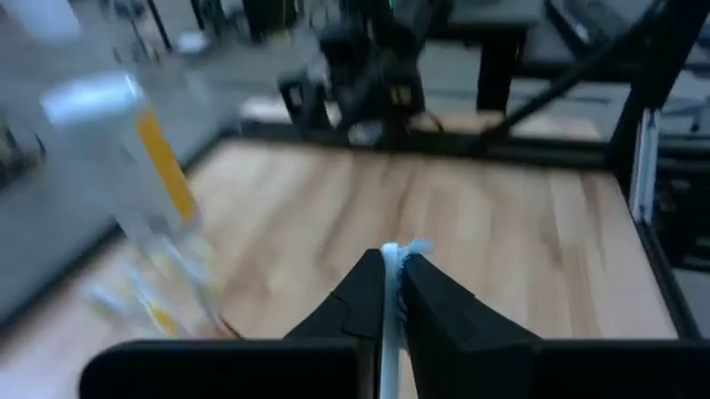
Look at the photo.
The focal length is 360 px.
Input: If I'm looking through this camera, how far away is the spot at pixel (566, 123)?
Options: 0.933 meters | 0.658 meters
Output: 0.658 meters
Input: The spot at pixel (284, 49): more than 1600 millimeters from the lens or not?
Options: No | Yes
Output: Yes
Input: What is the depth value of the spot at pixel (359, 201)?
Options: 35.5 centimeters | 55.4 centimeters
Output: 55.4 centimeters
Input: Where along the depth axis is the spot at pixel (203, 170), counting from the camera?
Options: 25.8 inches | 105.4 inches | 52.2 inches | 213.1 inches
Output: 25.8 inches
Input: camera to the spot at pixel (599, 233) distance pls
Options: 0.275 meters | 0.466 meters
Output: 0.466 meters
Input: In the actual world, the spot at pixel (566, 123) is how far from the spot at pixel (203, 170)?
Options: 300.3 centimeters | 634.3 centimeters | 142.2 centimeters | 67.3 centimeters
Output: 67.3 centimeters
